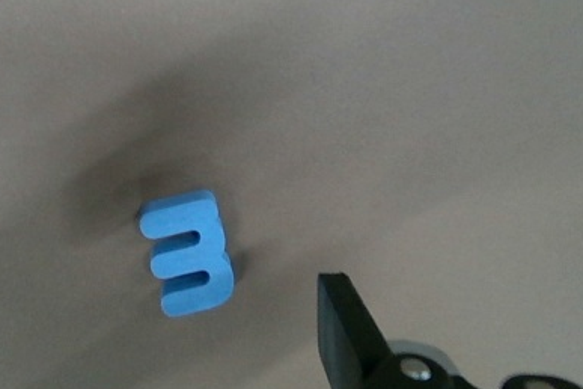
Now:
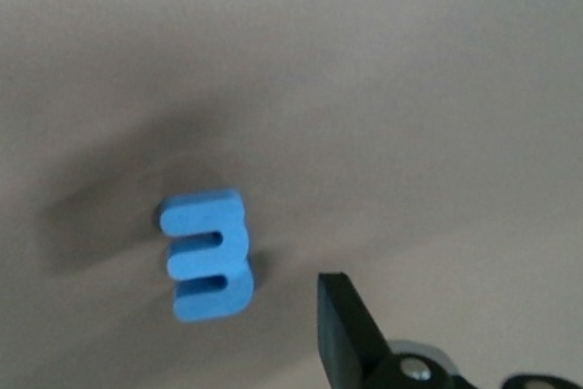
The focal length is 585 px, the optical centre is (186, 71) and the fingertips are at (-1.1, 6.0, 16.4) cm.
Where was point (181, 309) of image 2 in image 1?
[168, 306]
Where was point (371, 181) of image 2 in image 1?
[337, 172]
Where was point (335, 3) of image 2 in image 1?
[284, 7]
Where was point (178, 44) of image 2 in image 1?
[141, 58]
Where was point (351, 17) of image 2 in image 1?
[301, 18]
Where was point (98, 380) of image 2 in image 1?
[100, 377]
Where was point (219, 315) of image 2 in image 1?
[204, 309]
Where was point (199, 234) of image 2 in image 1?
[178, 235]
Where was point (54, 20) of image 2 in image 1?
[26, 44]
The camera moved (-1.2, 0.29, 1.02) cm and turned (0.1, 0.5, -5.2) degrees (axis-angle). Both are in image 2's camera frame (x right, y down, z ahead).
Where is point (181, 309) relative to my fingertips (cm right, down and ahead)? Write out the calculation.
Same point in image 1: (168, 306)
Lens distortion: small
Without the rotation = (168, 306) rotated by (-0.1, -0.5, 5.2) degrees = (142, 304)
Disparity in x = 142 - 181 = -39 px
Pixels from centre = 142 - 186 = -44 px
Depth = (focal length × move right - pixels from centre × move ahead) / disparity = (585 × (-1.2) - (-44) × 1.02) / (-39) = (-702 - (-44.88)) / (-39) = -657.12 / (-39) = 16.8 cm
Right of the camera = (x - centre x) × depth / focal length = (181 - 186) × 16.8 / 585 = -0.1 cm
Down from the camera = (y - centre y) × depth / focal length = (309 - 71) × 16.8 / 585 = 6.8 cm
Offset = (right, down, depth) - fingertips = (-0.1, 6.8, 16.8) - (-1.1, 6.0, 16.4) = (1.0, 0.8, 0.4) cm
If I closed now, would that point be between the fingertips? yes
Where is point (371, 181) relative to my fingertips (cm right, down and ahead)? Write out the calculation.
Same point in image 1: (337, 172)
Lens distortion: small
Without the rotation = (337, 172) rotated by (-0.1, -0.5, 5.2) degrees = (322, 186)
Disparity in x = 322 - 371 = -49 px
Pixels from centre = 322 - 186 = 136 px
Depth = (focal length × move right - pixels from centre × move ahead) / disparity = (585 × (-1.2) - 136 × 1.02) / (-49) = (-702 - 138.72) / (-49) = -840.72 / (-49) = 17.2 cm
Right of the camera = (x - centre x) × depth / focal length = (371 - 186) × 17.2 / 585 = 5.4 cm
Down from the camera = (y - centre y) × depth / focal length = (181 - 71) × 17.2 / 585 = 3.2 cm
Offset = (right, down, depth) - fingertips = (5.4, 3.2, 17.2) - (-1.1, 6.0, 16.4) = (6.5, -2.8, 0.8) cm
If I closed now, would that point be between the fingertips? no
